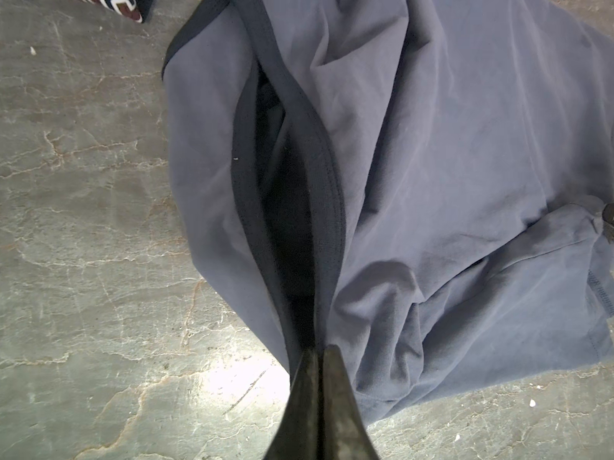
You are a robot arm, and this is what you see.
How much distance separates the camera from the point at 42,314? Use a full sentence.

The camera is separated from the point at 42,314 by 17.3 cm.

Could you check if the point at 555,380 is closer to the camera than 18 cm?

no

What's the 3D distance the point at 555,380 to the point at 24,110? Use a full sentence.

The distance from the point at 555,380 to the point at 24,110 is 50.5 cm.

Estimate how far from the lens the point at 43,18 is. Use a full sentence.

The depth at the point at 43,18 is 17.4 cm.

